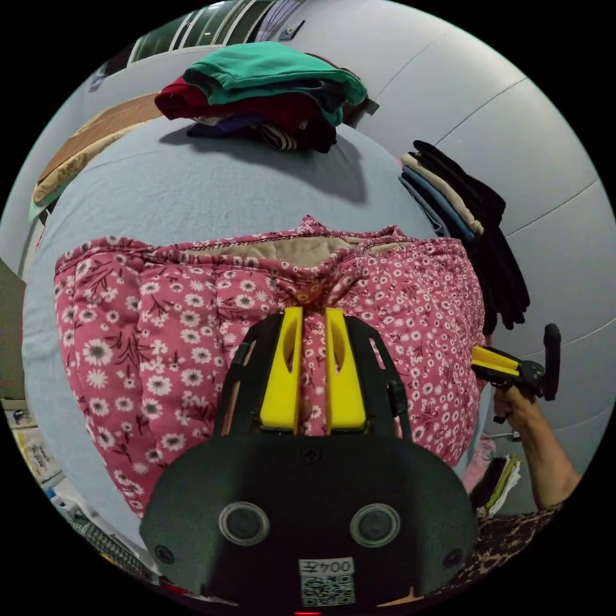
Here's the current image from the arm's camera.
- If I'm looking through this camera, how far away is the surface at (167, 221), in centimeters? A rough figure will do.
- ~16cm
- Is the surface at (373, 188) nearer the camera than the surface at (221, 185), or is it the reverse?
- the surface at (221, 185)
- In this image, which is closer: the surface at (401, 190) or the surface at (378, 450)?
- the surface at (378, 450)
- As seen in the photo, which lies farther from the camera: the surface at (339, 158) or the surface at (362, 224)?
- the surface at (339, 158)
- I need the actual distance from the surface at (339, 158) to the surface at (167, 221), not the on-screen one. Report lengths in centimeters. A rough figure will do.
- ~44cm
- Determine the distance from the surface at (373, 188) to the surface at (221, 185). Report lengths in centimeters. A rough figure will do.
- ~37cm
